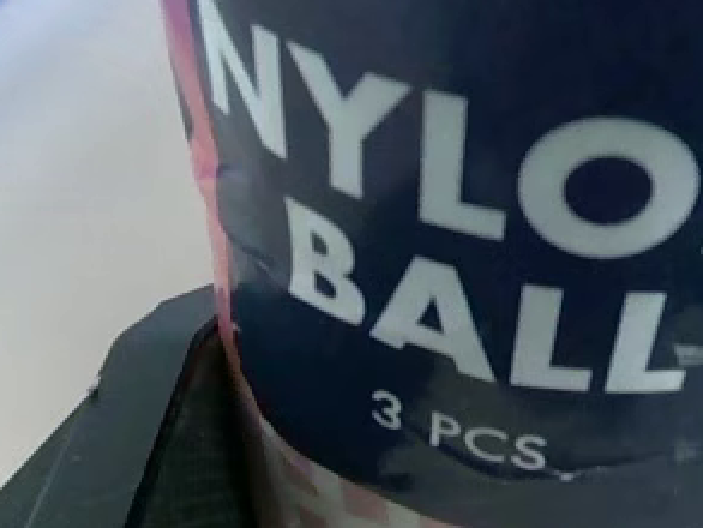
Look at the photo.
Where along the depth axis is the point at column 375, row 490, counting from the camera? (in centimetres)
6.6 cm
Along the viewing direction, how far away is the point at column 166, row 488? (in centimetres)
6.5 cm
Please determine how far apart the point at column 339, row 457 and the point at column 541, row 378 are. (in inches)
0.7 in
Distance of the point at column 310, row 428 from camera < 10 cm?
yep
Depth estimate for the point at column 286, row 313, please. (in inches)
2.4 in
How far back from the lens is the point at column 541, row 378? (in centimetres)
5.5 cm
